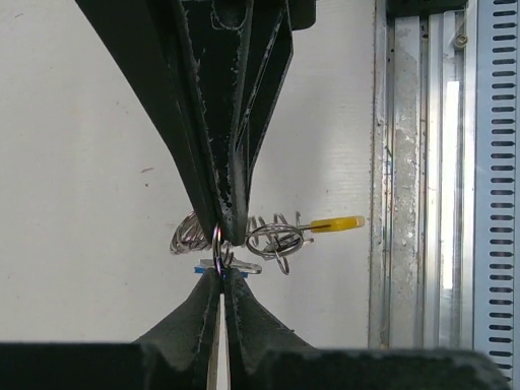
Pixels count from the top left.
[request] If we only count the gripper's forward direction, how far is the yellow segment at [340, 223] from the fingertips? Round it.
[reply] 0.17 m
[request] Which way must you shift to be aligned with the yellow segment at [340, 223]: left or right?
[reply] right
